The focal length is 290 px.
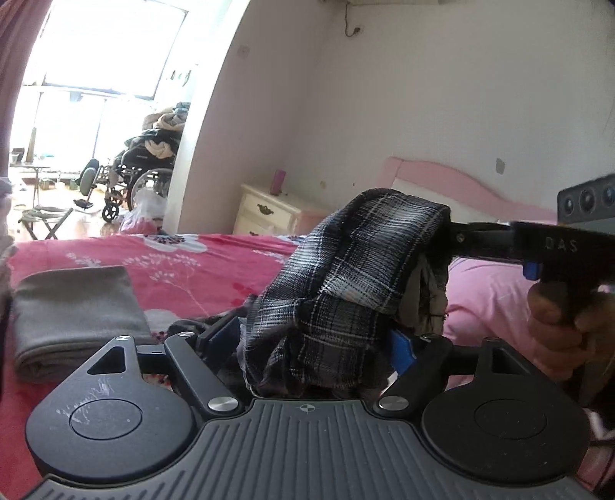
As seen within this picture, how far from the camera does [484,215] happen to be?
3.976ft

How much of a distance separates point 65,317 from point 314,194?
5.786ft

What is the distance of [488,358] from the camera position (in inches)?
2.94

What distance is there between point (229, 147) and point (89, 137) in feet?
5.815

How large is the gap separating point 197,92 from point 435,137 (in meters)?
1.532

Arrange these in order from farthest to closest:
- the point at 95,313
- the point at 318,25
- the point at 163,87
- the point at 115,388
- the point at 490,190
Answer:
the point at 163,87 > the point at 318,25 > the point at 490,190 > the point at 95,313 > the point at 115,388

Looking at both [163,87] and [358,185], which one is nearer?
[358,185]

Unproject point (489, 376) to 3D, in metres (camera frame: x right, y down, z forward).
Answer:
(0.052, 0.035, 0.065)

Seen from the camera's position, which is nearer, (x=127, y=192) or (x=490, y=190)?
(x=490, y=190)

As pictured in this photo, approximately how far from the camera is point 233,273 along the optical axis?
763 millimetres

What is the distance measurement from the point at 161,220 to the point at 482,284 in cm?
197.7

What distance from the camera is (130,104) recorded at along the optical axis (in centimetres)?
225.3

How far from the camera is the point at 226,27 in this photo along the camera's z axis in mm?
1444

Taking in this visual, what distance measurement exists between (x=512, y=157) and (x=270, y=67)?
1.609 meters

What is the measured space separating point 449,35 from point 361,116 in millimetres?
839

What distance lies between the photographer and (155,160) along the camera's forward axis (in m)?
1.798

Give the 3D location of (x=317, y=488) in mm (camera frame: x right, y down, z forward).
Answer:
(1, 42, 39)

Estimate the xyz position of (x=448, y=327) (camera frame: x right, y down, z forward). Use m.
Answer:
(0.255, 0.135, 0.474)

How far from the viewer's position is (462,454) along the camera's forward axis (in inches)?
1.67

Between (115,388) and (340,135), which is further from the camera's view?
(340,135)

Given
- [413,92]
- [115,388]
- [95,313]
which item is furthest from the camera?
[413,92]

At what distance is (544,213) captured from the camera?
102.5 centimetres

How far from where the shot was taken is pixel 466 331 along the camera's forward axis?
17.36 inches
